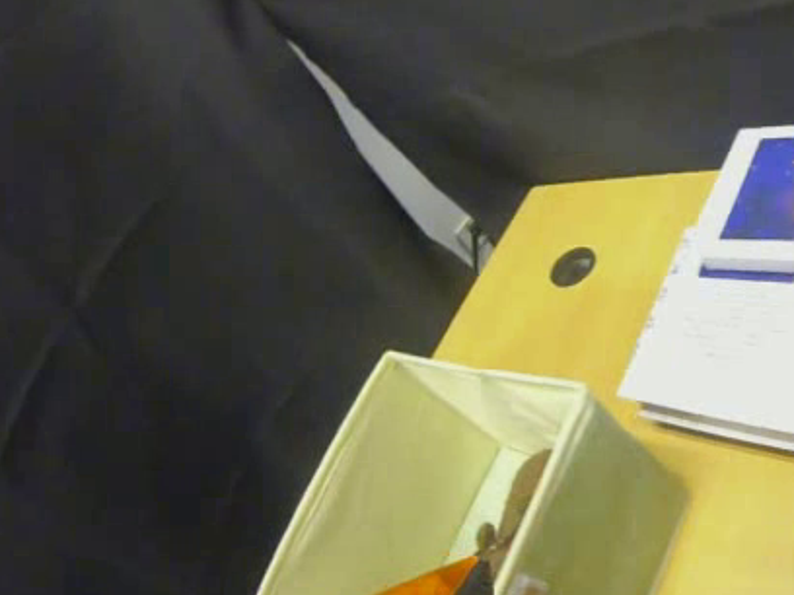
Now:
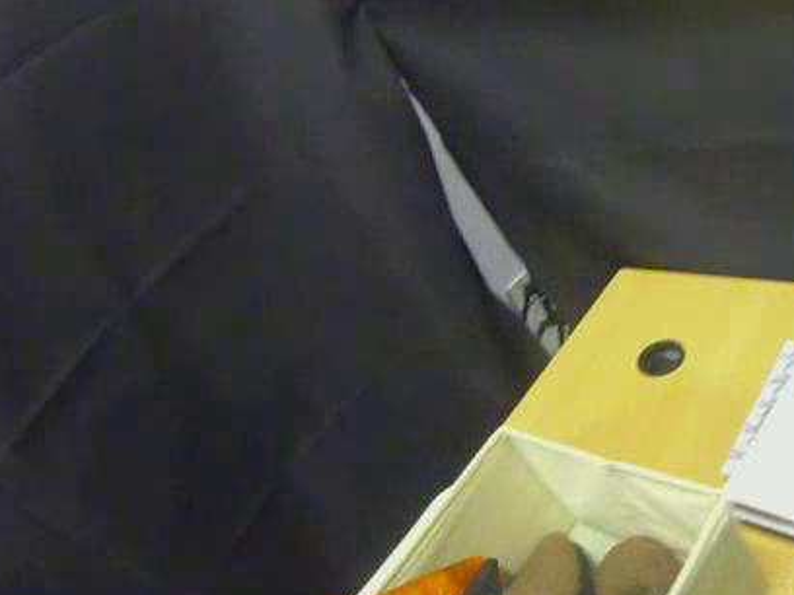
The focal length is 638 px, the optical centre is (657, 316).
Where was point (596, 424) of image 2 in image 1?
[515, 344]
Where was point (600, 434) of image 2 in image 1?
[517, 353]
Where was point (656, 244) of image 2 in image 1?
[558, 156]
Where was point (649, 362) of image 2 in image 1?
[562, 273]
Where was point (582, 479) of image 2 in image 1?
[471, 394]
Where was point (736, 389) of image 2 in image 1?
[644, 286]
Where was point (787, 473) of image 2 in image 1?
[690, 366]
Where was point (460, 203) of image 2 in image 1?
[376, 155]
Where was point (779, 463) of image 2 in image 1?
[681, 356]
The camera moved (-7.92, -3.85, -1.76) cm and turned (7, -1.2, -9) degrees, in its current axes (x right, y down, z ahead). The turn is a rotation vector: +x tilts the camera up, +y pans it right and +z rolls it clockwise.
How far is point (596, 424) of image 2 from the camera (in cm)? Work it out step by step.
In image 1: (515, 344)
Lens distortion: too large to triangulate
Depth by eye ≈ 67.7 cm
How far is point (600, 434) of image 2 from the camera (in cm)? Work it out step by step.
In image 1: (517, 353)
Lens distortion: too large to triangulate
Depth by eye ≈ 66.5 cm
